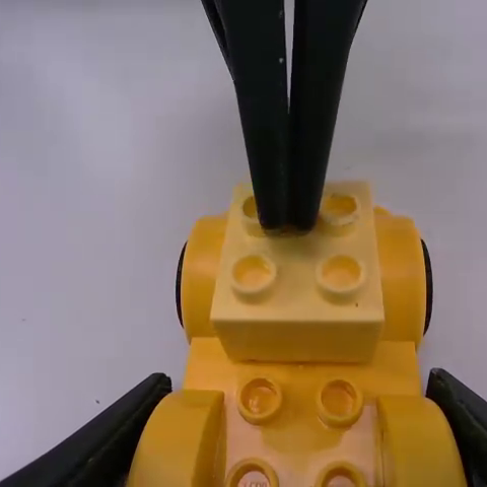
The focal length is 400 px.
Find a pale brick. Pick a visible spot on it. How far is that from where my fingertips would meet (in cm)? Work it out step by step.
Where the fingertips would meet: at (297, 394), depth ≈ 9.5 cm
Pale brick: at (298, 323), depth ≈ 7.1 cm
Ahead = object depth − fingertip depth = 7.1 − 9.5 = -2.4 cm
Right of the fingertips ≈ 0.0 cm
Down from the fingertips ≈ -2.2 cm
Total distance = √(ahead² + right² + down²) = √((-2.4)² + 0.0² + (-2.2)²) = 3.3 cm
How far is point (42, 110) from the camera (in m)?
0.18
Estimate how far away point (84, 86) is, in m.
0.20
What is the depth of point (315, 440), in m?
0.08
